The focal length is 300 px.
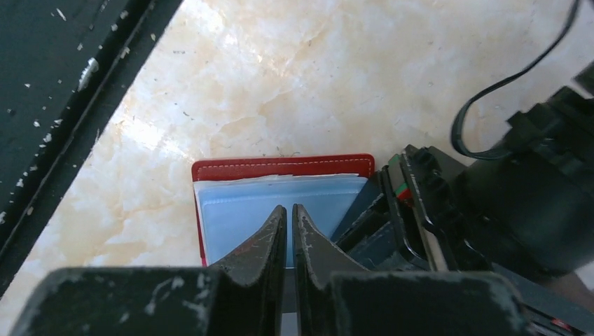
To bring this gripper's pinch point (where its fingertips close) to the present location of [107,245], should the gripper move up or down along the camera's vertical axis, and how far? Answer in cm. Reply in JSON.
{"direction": "down", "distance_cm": 2.4}

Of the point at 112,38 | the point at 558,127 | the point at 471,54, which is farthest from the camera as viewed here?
the point at 471,54

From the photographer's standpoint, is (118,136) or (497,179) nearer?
(497,179)

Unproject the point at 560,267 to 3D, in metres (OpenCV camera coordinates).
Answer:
(0.098, 0.036, 0.112)

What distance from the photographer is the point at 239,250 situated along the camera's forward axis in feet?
0.296

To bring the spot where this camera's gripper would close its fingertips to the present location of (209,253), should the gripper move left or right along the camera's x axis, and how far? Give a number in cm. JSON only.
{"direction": "left", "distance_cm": 4.8}

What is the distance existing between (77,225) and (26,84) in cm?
7.8

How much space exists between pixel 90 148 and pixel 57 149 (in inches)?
0.64

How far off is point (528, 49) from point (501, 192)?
0.367ft

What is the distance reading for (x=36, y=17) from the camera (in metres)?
0.145

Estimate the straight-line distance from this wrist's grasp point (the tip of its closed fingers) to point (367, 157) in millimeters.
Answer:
60

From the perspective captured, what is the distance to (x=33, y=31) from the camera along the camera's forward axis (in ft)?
0.480

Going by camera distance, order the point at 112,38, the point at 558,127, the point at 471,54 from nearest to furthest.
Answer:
the point at 558,127
the point at 112,38
the point at 471,54

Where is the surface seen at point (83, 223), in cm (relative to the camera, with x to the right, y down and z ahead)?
(-12.3, 3.1, 17.2)

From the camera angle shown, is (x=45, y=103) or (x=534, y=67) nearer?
(x=45, y=103)

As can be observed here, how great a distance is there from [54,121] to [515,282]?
0.719 ft

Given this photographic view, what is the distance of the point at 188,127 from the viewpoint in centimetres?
16.6

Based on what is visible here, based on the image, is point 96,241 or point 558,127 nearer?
point 558,127

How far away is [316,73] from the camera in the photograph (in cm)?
16.6

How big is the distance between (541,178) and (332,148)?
9.8 cm

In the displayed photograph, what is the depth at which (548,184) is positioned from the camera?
0.346 feet

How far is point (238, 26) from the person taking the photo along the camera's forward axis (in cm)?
15.7

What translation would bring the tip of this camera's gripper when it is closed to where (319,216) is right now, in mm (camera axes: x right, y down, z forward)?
(17, 7, 29)

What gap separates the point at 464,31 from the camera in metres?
0.169

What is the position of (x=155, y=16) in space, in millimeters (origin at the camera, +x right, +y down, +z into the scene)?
(-72, -78, 153)

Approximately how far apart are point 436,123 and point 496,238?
84 mm

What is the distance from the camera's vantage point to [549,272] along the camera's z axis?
114 mm
